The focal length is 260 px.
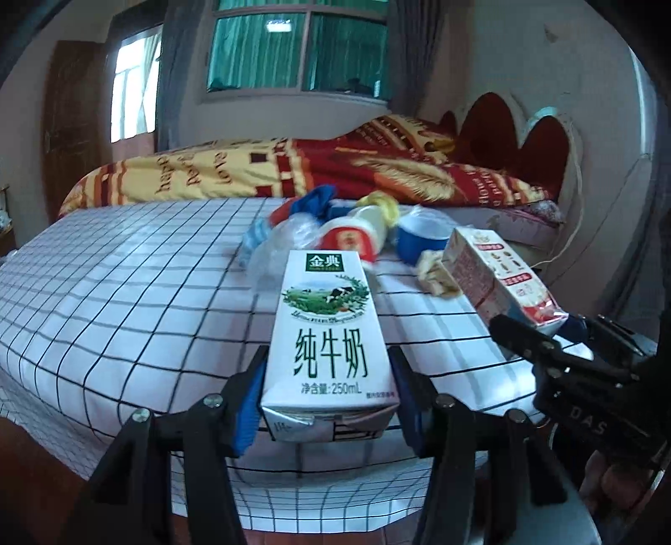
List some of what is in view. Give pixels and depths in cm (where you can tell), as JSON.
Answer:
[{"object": "green-and-white milk carton", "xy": [329, 331], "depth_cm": 11.8}, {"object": "red headboard", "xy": [543, 157]}]

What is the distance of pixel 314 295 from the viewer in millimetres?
142

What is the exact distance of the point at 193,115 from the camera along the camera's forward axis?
1547 mm

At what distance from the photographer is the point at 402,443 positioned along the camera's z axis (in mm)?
147

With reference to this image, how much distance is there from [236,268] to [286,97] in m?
1.966

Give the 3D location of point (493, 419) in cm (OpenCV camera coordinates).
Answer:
(5.7, 4.6, 6.6)

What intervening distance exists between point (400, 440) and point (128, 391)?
202mm

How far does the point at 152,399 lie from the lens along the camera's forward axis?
14.0 cm

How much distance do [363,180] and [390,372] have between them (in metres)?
0.583

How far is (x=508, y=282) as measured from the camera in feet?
0.475

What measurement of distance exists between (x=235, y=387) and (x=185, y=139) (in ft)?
7.495

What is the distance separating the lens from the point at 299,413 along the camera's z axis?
88 millimetres

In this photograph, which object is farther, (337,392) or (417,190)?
(417,190)

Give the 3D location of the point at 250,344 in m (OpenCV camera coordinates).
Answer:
(-0.063, 0.048, 0.200)

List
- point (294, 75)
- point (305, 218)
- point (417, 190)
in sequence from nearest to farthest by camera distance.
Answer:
point (305, 218) → point (417, 190) → point (294, 75)

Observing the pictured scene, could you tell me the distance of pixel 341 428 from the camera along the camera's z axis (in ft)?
0.317

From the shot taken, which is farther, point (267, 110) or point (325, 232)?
point (267, 110)

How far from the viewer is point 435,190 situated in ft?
2.049
